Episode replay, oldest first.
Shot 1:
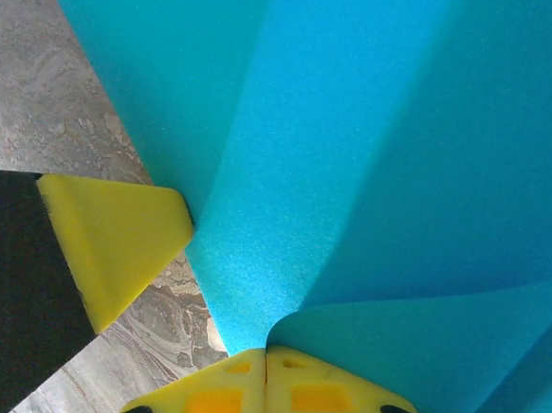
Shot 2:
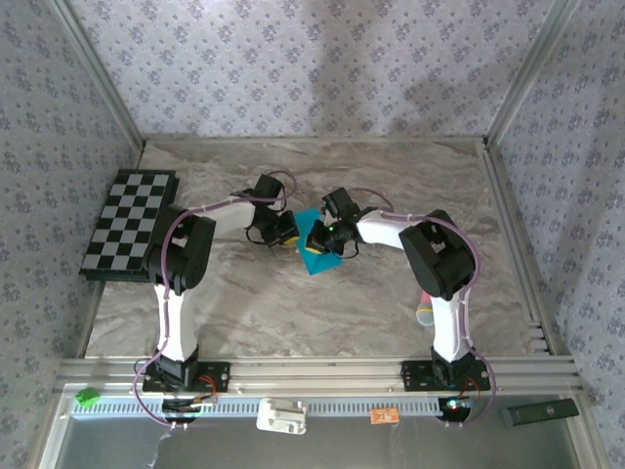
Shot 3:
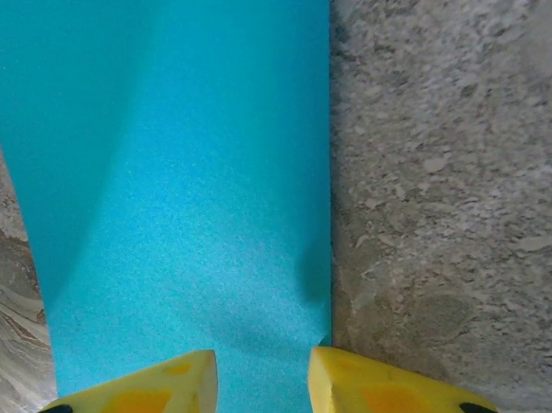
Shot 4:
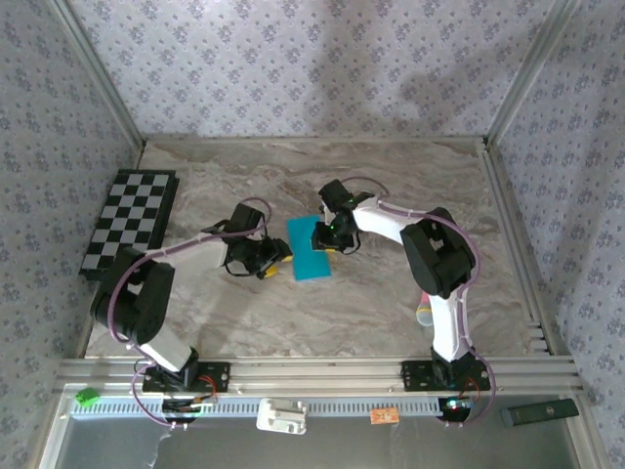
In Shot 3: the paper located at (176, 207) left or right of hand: left
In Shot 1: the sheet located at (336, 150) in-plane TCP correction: right 0.5 in, up 2.2 in
